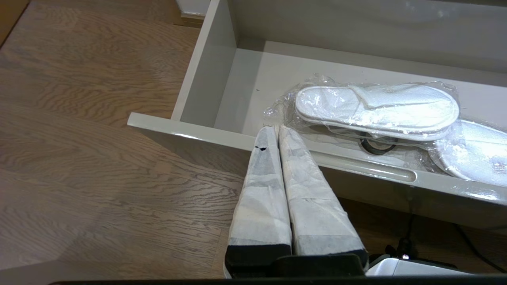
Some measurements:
length of the slipper near column 409, row 112 ... 27.7 centimetres
the slipper near column 409, row 112 depth estimate ... 44.2 centimetres
